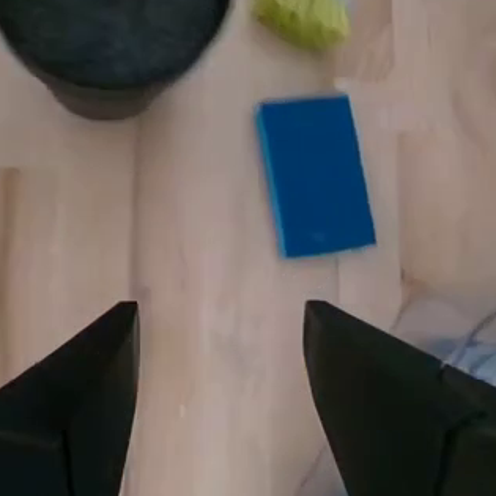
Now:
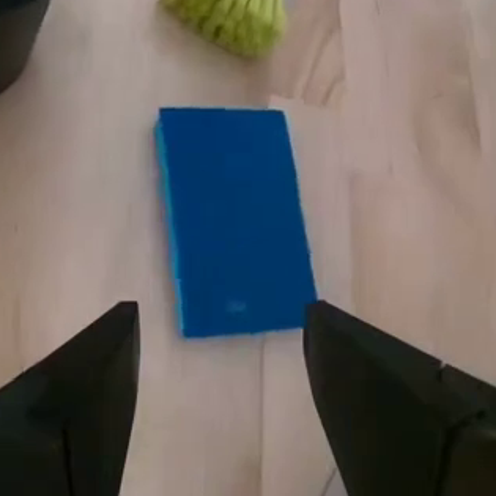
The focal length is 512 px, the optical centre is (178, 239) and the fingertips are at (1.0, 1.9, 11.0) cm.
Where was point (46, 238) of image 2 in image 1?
[192, 199]
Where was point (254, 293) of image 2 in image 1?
[329, 227]
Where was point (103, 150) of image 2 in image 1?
[222, 133]
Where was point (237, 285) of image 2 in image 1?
[318, 222]
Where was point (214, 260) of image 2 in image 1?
[303, 207]
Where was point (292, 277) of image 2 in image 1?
[355, 215]
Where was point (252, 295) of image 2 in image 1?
[328, 228]
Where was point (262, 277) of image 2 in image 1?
[335, 216]
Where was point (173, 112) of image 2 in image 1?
[271, 107]
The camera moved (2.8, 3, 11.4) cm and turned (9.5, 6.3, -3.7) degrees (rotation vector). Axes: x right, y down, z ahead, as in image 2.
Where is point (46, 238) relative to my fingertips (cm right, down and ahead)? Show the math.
Match in image 1: (192, 199)
Lens distortion: small
Corrected for the turn = (192, 199) rotated by (-9.5, -6.3, 3.7) degrees = (135, 283)
Parallax in x = 135 - 46 = 89 px
Pixels from centre = 135 - 178 = -43 px
Depth = (focal length * move right - pixels from centre * move ahead) / parallax = (512 * 2.8 - (-43) * 11.4) / 89 = (1433.6 - (-490.2)) / 89 = 1923.8 / 89 = 21.6 cm
Right of the camera = (x - centre x) * depth / focal length = (46 - 178) * 21.6 / 512 = -5.6 cm
Down from the camera = (y - centre y) * depth / focal length = (238 - 239) * 21.6 / 512 = 0.0 cm
From the fingertips = (right, down, depth) - fingertips = (-5.6, 0.0, 21.6) - (1.0, 1.9, 11.0) = (-6.6, -1.9, 10.6) cm
Between the fingers? no
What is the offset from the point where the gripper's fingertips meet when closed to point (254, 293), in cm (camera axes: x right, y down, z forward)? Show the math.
Match in image 1: (329, 227)
Lens distortion: small
Corrected for the turn = (329, 227) rotated by (-9.5, -6.3, 3.7) degrees = (268, 320)
Parallax in y = 320 - 293 = 27 px
Pixels from centre = 320 - 239 = 81 px
Depth = (focal length * move down - pixels from centre * move ahead) / parallax = (512 * 3 - 81 * 11.4) / 27 = (1536 - 923.4) / 27 = 612.6 / 27 = 22.7 cm
Right of the camera = (x - centre x) * depth / focal length = (254 - 178) * 22.7 / 512 = 3.4 cm
Down from the camera = (y - centre y) * depth / focal length = (293 - 239) * 22.7 / 512 = 2.4 cm
From the fingertips = (right, down, depth) - fingertips = (3.4, 2.4, 22.7) - (1.0, 1.9, 11.0) = (2.4, 0.5, 11.7) cm
Between the fingers? no
